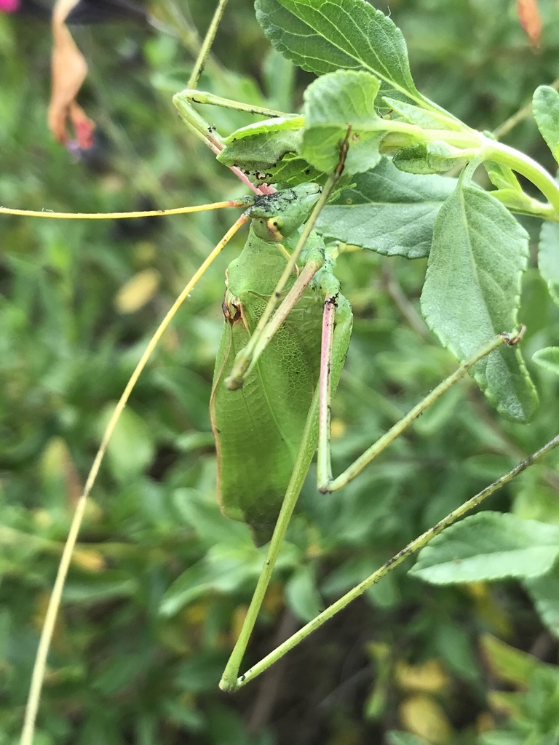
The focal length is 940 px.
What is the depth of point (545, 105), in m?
0.095
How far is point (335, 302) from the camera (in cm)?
10.2
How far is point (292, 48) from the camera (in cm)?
9.3
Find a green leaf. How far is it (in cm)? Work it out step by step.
Position in the image: (479, 292)
Edges: (461, 179), (501, 413)
Size in pixels = sqrt((501 - 461)**2 + (413 - 179)**2) = 237 px
Actual size ~ 2.3 cm
Depth = focal length * actual size / size in pixels = 940 * 2.3 / 237 = 9.1 cm
